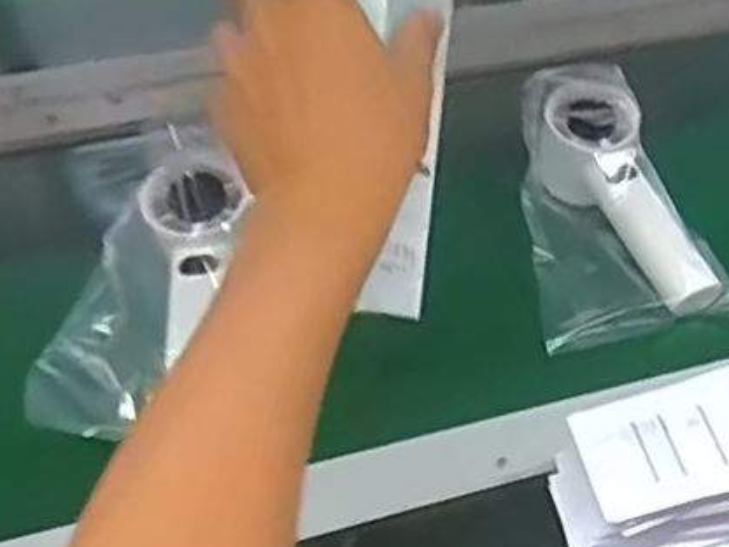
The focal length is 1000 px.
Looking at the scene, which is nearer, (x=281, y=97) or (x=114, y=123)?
(x=281, y=97)

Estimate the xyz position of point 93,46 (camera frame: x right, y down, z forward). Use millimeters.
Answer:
(-254, -220, 1066)

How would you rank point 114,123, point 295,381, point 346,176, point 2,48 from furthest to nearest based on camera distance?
point 2,48 → point 114,123 → point 346,176 → point 295,381

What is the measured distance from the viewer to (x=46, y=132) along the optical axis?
2.392 ft

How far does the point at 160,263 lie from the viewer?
0.570 m

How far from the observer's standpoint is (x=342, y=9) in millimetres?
402

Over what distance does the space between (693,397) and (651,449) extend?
38 mm

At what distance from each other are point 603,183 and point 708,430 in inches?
7.86

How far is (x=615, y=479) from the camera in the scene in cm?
41.3

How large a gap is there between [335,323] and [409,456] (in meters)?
0.169

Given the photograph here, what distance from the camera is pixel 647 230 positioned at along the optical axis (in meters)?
0.557

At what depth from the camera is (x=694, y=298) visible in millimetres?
539

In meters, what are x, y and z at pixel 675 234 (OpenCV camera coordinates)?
(0.177, -0.023, 0.552)

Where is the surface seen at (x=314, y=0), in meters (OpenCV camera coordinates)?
(-0.017, -0.105, 0.403)

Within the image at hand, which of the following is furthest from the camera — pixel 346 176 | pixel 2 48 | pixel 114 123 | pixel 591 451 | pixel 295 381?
pixel 2 48

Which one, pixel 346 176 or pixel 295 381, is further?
pixel 346 176

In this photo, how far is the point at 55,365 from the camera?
0.553m

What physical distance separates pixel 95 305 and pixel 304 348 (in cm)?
25.7

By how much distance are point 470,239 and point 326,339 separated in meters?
0.490

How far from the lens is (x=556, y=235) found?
0.590 m

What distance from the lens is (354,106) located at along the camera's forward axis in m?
0.389

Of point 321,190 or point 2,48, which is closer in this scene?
point 321,190

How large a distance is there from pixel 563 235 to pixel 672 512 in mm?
220
